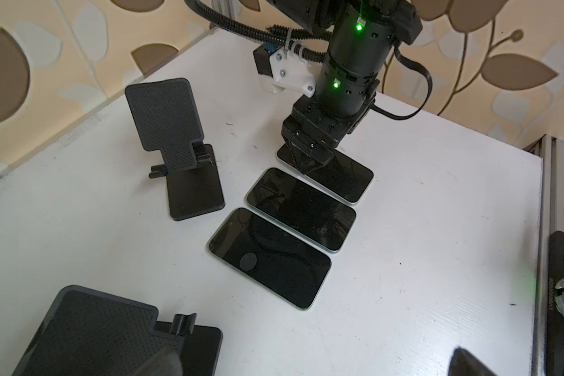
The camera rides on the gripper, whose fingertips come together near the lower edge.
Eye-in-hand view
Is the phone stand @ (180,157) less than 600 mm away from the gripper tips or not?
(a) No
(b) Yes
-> (b) Yes
